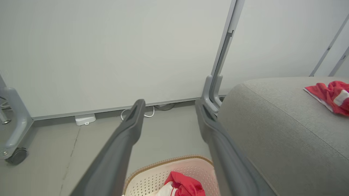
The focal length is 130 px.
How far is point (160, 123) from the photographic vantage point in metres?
0.747

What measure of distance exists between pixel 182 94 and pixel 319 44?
116.8 centimetres

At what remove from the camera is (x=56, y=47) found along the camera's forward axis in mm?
475

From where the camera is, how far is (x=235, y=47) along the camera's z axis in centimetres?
75.6

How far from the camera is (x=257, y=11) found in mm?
670

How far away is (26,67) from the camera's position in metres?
0.473

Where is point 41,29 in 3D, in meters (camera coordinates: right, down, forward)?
(-0.460, -0.222, 0.433)

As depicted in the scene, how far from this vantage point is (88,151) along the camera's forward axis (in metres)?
0.563

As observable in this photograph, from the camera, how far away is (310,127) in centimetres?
33.3

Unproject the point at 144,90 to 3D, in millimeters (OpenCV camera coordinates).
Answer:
(-160, -21, 706)

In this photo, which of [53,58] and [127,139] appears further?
[53,58]

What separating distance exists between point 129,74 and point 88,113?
0.296 meters

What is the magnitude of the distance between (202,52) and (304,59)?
94.2cm

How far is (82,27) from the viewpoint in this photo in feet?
1.554

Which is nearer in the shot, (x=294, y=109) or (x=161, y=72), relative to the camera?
(x=294, y=109)

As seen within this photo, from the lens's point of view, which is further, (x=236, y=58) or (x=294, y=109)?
(x=236, y=58)

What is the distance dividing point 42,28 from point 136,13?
33.0 centimetres
